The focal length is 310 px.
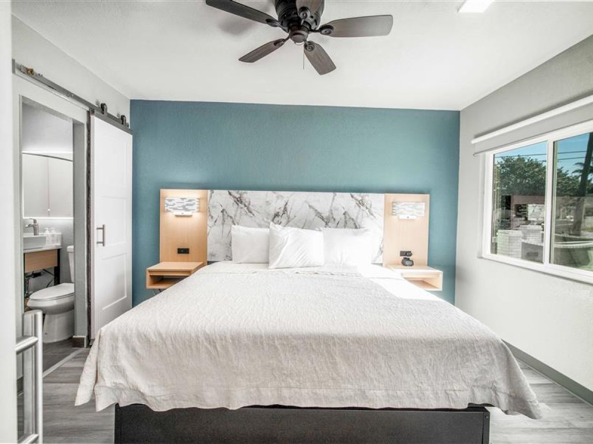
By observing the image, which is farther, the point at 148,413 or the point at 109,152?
the point at 109,152

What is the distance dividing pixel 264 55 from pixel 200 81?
115 cm

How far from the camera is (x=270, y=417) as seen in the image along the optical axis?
1518 millimetres

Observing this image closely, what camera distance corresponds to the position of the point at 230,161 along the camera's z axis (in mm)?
3703

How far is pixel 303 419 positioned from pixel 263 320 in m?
0.51

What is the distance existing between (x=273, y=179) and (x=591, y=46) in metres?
2.90

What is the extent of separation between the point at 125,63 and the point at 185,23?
37.2 inches

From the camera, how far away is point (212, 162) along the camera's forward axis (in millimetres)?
3695

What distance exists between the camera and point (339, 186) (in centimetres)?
375

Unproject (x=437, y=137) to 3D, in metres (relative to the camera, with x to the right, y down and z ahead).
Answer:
(1.71, -1.02, 3.77)

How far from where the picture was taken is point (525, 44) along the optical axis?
2293 millimetres

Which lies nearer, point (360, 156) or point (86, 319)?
point (86, 319)

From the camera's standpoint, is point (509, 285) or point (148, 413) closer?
point (148, 413)

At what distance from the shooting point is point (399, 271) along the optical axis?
3.38m

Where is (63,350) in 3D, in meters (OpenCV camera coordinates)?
(-2.10, 1.16, 2.81)

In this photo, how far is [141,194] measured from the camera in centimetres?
370

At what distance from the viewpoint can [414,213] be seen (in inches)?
144

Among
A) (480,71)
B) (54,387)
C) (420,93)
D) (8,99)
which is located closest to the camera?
(8,99)

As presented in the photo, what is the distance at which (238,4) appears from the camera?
5.49 feet

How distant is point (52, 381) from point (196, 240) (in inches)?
70.3

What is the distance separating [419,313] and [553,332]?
1499 millimetres

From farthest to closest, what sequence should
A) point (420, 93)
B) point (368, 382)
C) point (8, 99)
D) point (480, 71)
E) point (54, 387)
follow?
point (420, 93)
point (480, 71)
point (54, 387)
point (368, 382)
point (8, 99)

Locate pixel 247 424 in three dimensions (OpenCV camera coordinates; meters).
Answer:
(-0.24, 0.99, 1.52)
